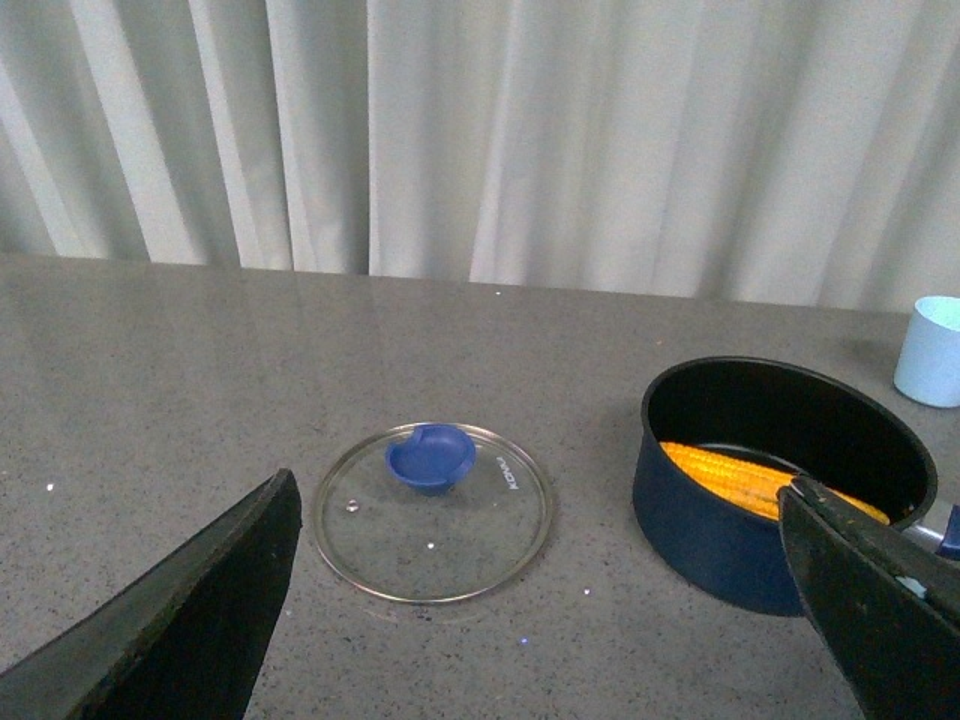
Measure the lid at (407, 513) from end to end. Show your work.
Physical span ≈ 16.8 cm
Edges: (312, 513), (552, 513)
Span in pixels = 552 - 312 = 240 px
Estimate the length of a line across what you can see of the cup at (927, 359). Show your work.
Physical span ≈ 9.8 cm
Edges: (927, 297), (927, 404)
Span in pixels = 404 - 297 = 107 px
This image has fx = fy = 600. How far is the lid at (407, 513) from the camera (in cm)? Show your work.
Depth = focal length · physical span / span in pixels = 600 · 16.8 / 240 = 42.0 cm
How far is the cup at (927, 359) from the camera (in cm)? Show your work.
Depth = focal length · physical span / span in pixels = 600 · 9.8 / 107 = 55.0 cm
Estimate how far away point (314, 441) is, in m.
0.488
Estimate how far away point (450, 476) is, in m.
0.385
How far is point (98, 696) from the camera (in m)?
0.057
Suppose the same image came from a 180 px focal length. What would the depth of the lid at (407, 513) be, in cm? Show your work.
Depth = focal length · physical span / span in pixels = 180 · 16.8 / 240 = 12.6 cm
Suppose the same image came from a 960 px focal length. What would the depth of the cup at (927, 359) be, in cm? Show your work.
Depth = focal length · physical span / span in pixels = 960 · 9.8 / 107 = 87.9 cm
